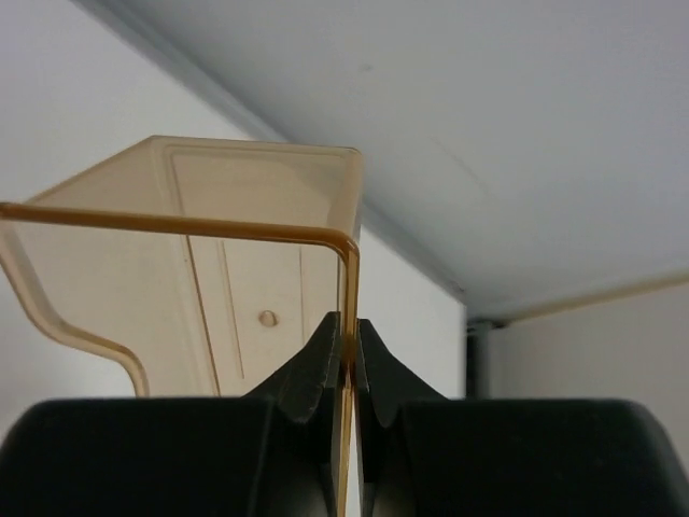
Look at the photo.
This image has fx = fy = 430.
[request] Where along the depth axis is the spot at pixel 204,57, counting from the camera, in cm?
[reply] approx. 51.7 cm
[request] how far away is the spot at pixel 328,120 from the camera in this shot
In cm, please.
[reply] approx. 57.4 cm
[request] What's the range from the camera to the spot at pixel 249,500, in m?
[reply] approx. 0.030 m
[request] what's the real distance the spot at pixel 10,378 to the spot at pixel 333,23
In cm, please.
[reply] approx. 44.2 cm
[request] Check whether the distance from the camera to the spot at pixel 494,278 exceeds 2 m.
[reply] no
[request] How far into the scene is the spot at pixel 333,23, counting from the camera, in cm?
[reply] approx. 46.4 cm
